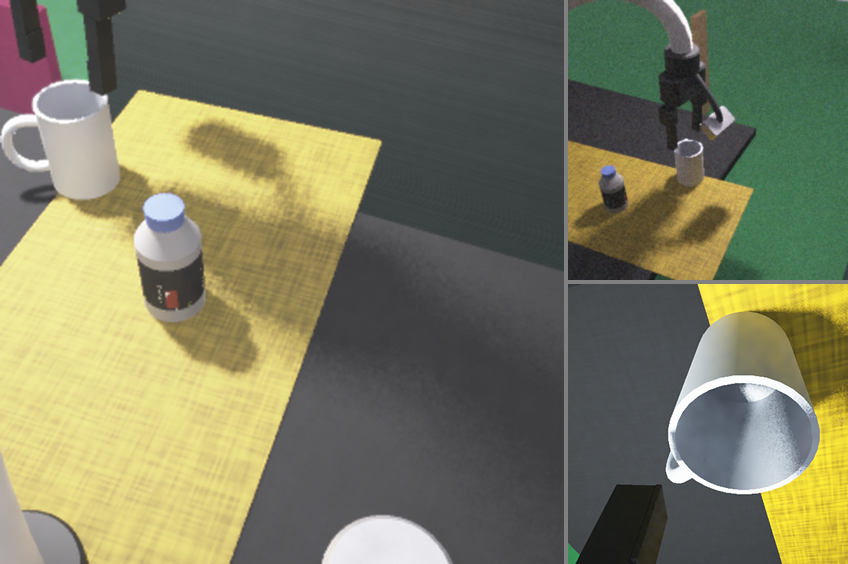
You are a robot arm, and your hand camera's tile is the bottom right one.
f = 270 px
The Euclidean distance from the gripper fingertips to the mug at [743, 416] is 0.103 m.
